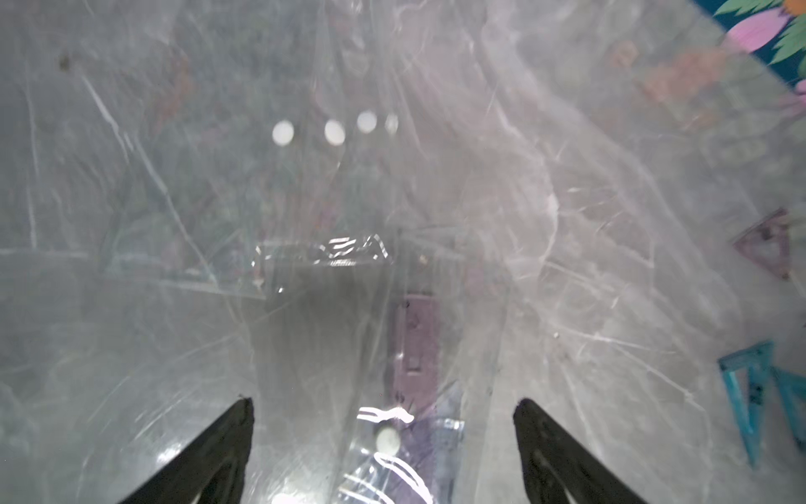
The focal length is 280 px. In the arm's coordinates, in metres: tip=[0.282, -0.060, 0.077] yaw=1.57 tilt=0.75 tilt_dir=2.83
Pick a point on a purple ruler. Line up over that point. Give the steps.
Purple ruler: pixel (416, 340)
Going straight down, the gripper lands at: (357, 377)
Gap right in the picture ≈ 0.035 m
Gap up in the picture ≈ 0.018 m
Picture right, in the arm's axes = (cos(yaw), sin(yaw)) = (cos(1.57), sin(1.57)) = (0.001, 1.000)
Picture up, in the arm's axes = (-sin(yaw), cos(yaw)) = (-1.000, 0.001)
Move = gap right × picture right + gap up × picture up = 0.035 × (0.001, 1.000) + 0.018 × (-1.000, 0.001) = (-0.018, 0.035) m
New position = tip + move = (0.282, -0.060) + (-0.018, 0.035) = (0.264, -0.025) m
Distance to move = √((-0.018)² + 0.035²) = 0.039 m
Lined up to begin with (within 0.02 m)? 0.039 ≥ 0.02, so no
